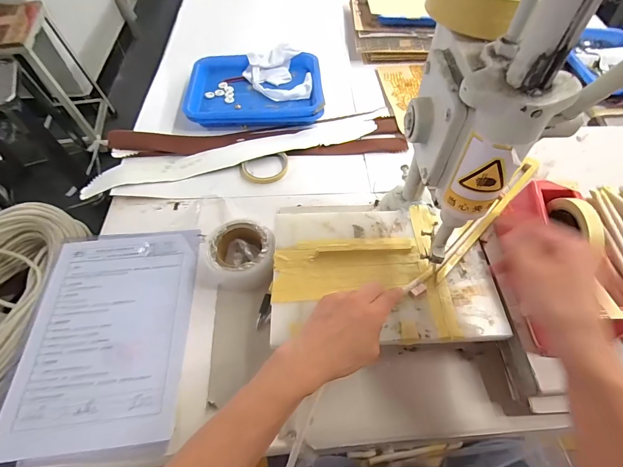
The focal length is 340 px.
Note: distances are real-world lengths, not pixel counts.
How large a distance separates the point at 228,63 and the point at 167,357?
646 millimetres

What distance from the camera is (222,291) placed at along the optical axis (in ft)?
1.679

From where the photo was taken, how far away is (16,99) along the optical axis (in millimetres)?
1110

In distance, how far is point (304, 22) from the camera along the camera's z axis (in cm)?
94.3

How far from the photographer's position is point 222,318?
492 millimetres

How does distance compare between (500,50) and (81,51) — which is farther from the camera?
(81,51)

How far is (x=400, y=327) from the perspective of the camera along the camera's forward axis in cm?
41.5

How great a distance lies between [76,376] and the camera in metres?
0.445

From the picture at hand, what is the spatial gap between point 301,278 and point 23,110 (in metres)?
1.218

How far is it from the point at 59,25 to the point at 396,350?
182.6cm

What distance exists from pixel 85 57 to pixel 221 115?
1.313m

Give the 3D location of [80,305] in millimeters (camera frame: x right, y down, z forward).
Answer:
(-329, 103, 500)

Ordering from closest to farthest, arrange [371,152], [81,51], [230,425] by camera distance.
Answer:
[230,425] → [371,152] → [81,51]

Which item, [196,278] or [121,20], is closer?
[196,278]

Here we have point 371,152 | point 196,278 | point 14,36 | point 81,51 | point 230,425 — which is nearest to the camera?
point 230,425

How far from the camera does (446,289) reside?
1.447ft

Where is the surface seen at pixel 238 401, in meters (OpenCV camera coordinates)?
(-0.070, 0.162, 0.331)

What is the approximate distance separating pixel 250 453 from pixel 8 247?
0.796 metres

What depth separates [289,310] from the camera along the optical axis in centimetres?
43.3

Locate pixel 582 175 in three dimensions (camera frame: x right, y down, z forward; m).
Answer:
(0.457, -0.097, 0.547)

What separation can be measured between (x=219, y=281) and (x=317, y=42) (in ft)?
2.241

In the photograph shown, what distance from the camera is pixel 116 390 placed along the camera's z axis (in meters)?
0.438

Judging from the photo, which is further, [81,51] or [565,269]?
[81,51]
